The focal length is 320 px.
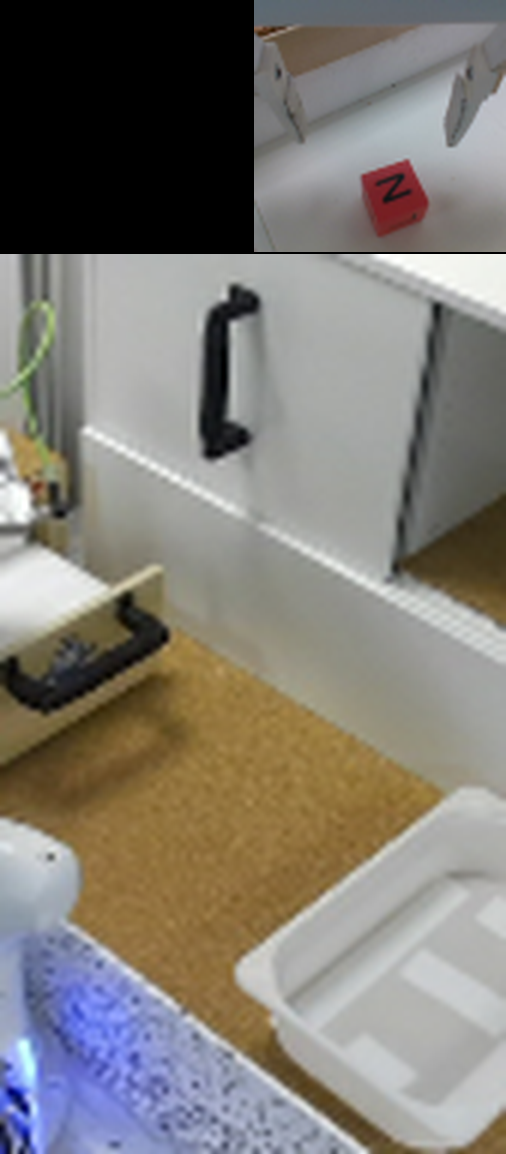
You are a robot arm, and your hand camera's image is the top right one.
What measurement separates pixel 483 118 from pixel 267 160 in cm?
18.3

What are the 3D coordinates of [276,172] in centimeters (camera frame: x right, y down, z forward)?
(-8.2, 3.6, 24.4)

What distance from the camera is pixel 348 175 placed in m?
0.24

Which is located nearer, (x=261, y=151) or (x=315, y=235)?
(x=315, y=235)

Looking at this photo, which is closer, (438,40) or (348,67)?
(348,67)

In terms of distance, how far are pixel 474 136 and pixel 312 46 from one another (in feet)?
0.49

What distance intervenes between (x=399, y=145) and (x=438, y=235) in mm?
76

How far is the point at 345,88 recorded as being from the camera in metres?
0.26

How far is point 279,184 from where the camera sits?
0.24 metres

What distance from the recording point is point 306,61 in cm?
20.5

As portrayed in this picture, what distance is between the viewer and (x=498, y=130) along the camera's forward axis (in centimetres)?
26.9

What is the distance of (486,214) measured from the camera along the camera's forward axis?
0.23 metres

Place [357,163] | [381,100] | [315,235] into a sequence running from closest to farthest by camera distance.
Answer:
[315,235]
[357,163]
[381,100]

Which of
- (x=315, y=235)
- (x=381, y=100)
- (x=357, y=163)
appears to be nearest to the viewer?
(x=315, y=235)

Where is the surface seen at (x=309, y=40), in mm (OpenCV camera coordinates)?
(-45, -53, 195)

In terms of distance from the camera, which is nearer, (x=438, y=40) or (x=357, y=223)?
(x=357, y=223)

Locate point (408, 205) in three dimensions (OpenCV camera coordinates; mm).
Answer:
(16, 49, 197)

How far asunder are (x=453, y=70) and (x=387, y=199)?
0.534 feet

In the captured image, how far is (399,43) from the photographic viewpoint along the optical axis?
0.26m

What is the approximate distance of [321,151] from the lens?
25.5cm

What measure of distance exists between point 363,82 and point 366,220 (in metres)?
0.12

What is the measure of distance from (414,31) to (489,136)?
0.11 m

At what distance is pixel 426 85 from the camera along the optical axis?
0.30 meters
